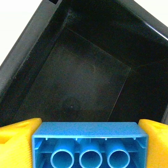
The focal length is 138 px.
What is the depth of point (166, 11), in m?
0.21
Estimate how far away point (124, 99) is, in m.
0.17
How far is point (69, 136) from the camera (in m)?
0.07
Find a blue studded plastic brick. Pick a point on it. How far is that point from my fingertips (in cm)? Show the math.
Where the fingertips would meet: at (90, 126), depth ≈ 9.5 cm
Blue studded plastic brick: at (89, 130), depth ≈ 7.7 cm
Ahead = object depth - fingertip depth = 7.7 - 9.5 = -1.8 cm
Right of the fingertips ≈ -0.1 cm
Down from the fingertips ≈ -0.3 cm
Straight-line distance = sqrt(ahead^2 + right^2 + down^2) = sqrt((-1.8)^2 + (-0.1)^2 + (-0.3)^2) = 1.8 cm
